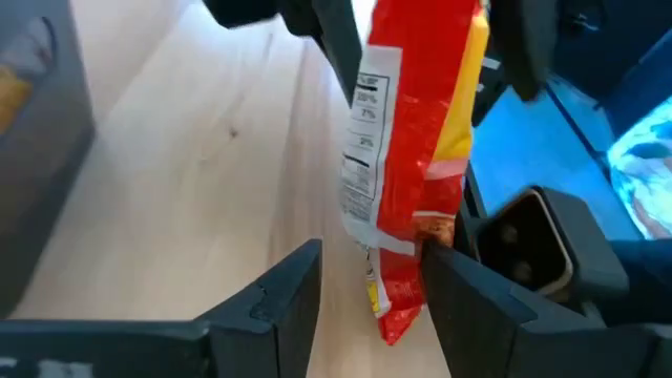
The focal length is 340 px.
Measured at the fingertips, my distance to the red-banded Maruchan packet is 0.03 metres.
